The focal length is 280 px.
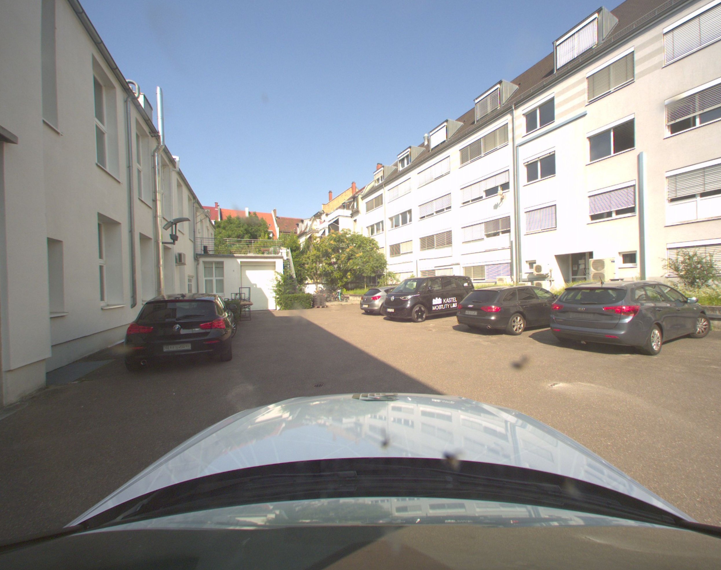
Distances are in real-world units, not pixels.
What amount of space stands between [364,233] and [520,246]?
70.5 feet

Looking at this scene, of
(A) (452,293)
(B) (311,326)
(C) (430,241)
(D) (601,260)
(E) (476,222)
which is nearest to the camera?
(B) (311,326)

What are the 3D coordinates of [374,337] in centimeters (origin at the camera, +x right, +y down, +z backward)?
(45, 155, -844)

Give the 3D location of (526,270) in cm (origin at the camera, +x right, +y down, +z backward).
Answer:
(1052, -92, -1738)

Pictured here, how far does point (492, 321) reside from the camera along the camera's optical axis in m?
7.75

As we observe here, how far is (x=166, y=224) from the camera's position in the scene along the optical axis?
13278 millimetres

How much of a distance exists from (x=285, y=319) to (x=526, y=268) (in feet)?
48.6

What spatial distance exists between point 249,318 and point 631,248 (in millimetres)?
18823

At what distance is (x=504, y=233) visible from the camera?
18.8 metres

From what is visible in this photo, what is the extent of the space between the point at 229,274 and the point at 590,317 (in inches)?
795

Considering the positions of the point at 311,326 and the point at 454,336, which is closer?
the point at 454,336

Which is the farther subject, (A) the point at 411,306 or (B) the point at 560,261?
(B) the point at 560,261

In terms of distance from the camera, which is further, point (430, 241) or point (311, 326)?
point (430, 241)

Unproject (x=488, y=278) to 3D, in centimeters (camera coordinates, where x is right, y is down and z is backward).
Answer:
(928, -43, -1995)

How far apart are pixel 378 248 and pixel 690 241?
23.3m

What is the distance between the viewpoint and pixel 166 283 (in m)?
13.7

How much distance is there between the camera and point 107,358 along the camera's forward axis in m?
6.61

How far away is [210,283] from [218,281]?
0.57 metres

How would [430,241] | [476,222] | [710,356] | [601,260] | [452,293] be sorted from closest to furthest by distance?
[710,356], [452,293], [601,260], [476,222], [430,241]

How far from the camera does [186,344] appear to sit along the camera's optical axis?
5.28 m

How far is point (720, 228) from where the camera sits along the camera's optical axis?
10.4 meters

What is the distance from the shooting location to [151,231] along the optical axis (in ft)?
37.0

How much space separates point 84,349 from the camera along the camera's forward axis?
6.62 meters
